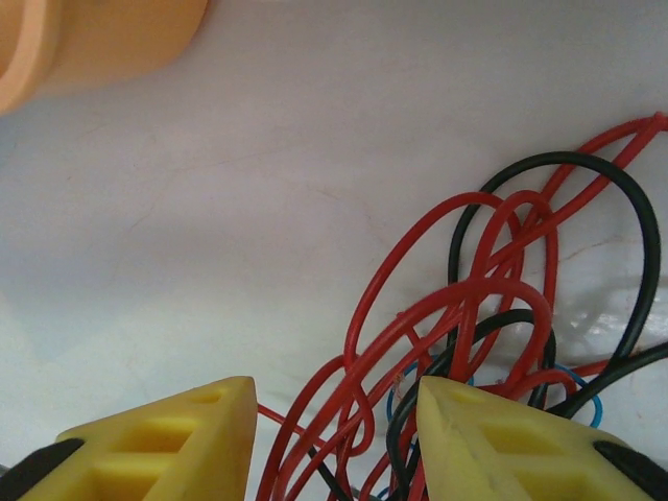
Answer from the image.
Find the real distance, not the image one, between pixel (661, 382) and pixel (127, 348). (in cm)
~25.5 centimetres.

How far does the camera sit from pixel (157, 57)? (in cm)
~13.4 centimetres.

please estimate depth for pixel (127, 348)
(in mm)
~246 millimetres.

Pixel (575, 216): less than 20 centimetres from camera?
Yes.

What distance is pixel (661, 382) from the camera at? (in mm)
~120 millimetres.

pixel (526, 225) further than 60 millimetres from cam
Yes.

